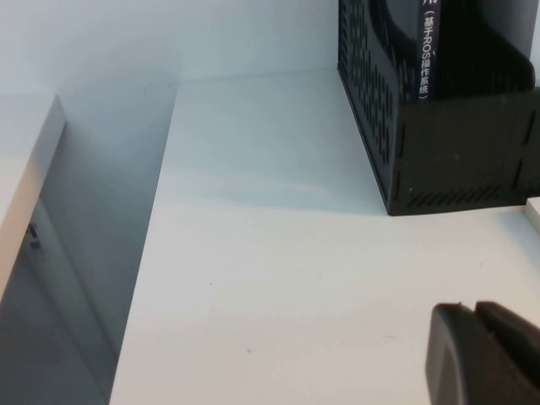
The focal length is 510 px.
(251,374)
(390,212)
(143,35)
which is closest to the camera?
(251,374)

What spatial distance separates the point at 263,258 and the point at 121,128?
1.131ft

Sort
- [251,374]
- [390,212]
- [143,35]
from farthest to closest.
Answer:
[143,35] > [390,212] > [251,374]

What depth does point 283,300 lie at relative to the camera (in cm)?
30.0

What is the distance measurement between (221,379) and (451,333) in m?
0.188

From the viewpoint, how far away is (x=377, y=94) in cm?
39.1

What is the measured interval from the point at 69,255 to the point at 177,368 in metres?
0.491

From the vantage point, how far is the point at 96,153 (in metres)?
0.622

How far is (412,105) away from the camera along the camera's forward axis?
12.75 inches

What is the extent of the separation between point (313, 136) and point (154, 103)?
218mm

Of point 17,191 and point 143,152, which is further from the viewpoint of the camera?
point 143,152

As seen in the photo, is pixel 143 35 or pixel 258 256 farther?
pixel 143 35

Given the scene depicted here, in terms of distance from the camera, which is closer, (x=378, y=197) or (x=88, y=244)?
(x=378, y=197)

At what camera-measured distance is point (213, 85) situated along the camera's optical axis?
1.817 ft

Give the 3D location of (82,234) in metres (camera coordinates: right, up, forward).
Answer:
(-0.252, -0.034, 0.698)

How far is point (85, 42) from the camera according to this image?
0.539 m

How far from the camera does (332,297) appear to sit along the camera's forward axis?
29.8cm

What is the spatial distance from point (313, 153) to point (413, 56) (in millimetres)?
127

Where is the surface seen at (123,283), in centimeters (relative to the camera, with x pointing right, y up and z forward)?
(-21.3, -11.0, 76.1)

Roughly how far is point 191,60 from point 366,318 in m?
0.379

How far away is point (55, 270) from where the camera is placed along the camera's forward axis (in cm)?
67.2

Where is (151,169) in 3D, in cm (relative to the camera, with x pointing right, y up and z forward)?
(-14.5, 5.0, 64.0)

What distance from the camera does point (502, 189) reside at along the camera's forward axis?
1.181 ft
